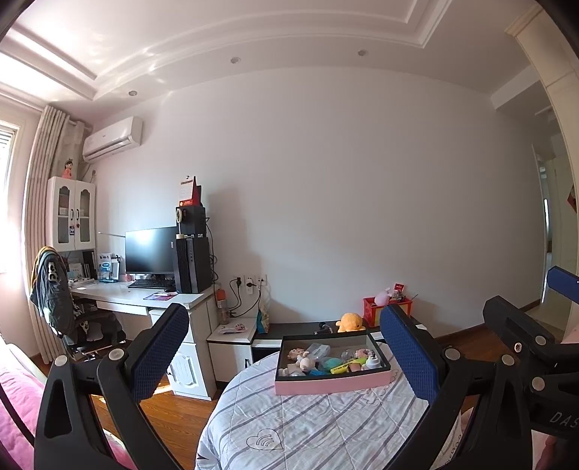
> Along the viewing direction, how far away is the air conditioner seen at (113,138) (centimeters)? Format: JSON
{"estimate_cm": 159.9}
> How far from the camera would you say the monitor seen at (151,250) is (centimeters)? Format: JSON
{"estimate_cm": 156.9}
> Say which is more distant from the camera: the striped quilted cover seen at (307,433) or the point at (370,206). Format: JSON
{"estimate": "point at (370,206)"}
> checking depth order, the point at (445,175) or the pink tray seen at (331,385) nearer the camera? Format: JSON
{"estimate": "pink tray seen at (331,385)"}
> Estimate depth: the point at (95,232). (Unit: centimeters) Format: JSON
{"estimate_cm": 178.2}
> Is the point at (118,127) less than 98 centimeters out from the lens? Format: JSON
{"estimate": false}
